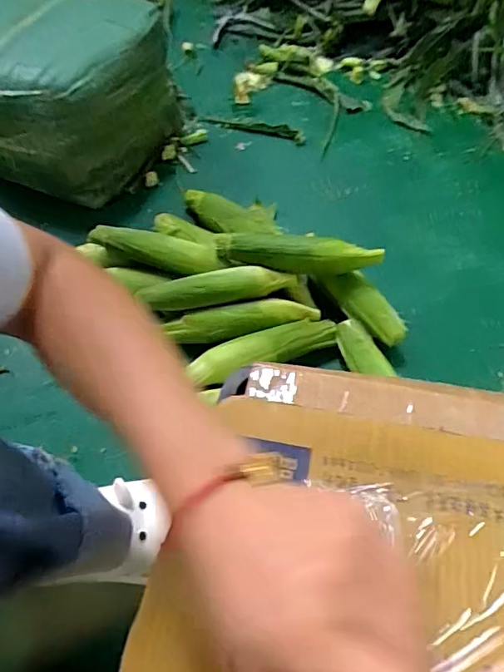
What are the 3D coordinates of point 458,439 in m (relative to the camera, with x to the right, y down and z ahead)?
(0.154, 0.077, 0.372)

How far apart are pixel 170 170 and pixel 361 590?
955mm

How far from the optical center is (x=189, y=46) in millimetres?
1231

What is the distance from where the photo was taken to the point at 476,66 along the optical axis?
3.445 ft

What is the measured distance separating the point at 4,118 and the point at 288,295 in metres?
0.576

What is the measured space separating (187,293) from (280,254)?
151 mm

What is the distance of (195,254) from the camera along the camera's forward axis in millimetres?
772

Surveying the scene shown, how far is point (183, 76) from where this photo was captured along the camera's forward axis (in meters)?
1.217

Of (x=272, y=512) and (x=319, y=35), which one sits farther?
(x=319, y=35)

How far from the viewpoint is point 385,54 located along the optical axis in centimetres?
117.1

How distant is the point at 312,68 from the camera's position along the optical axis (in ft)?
3.668

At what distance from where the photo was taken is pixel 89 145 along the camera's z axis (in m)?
0.854

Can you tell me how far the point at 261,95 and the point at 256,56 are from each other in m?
0.130

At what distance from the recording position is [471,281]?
808mm

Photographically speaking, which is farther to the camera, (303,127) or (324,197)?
(303,127)

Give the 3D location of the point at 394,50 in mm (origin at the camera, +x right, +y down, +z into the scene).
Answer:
(334, -670, 1167)

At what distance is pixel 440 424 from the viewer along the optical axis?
37.9cm

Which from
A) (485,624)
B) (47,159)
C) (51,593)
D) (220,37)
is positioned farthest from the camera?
(220,37)

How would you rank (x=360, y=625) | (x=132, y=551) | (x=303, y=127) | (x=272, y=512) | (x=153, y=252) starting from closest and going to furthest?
(x=360, y=625)
(x=272, y=512)
(x=132, y=551)
(x=153, y=252)
(x=303, y=127)

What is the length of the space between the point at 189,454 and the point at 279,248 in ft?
1.683

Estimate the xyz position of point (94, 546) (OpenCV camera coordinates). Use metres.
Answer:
(-0.124, 0.166, 0.392)

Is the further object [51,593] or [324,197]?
[324,197]

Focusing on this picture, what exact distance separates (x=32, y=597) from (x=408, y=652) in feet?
1.959
